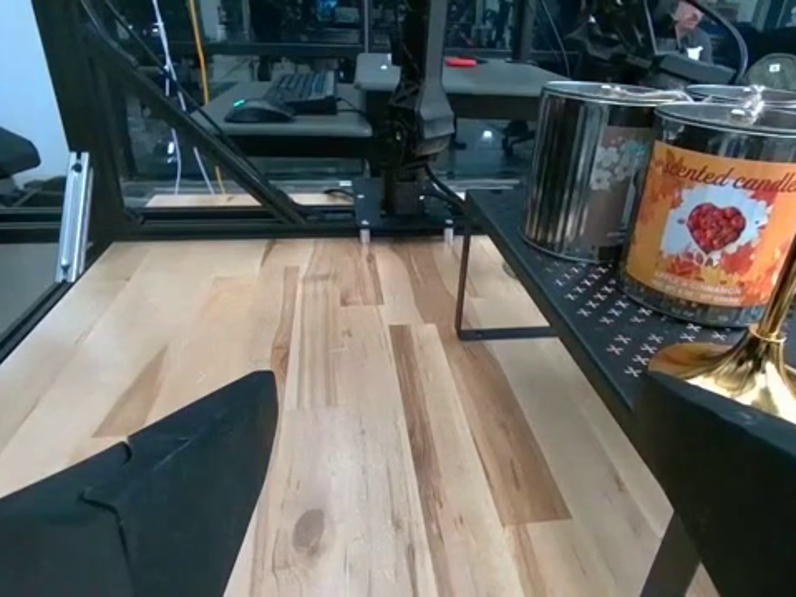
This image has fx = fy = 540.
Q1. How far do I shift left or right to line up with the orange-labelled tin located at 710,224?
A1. right by 11.8 centimeters

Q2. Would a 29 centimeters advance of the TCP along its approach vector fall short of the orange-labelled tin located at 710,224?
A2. no

